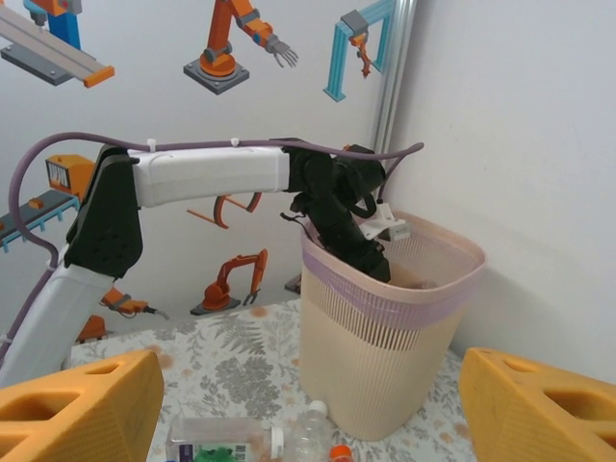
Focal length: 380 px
Operator: Where does the beige bin at pixel (375,339) sit, left or right, with respect to the gripper?
[A] right
[B] left
Robot: A
Operator: How far ahead along the tool axis is the beige bin at pixel (375,339) from the TCP?
[A] 32.1 cm
[B] 63.0 cm
Robot: A
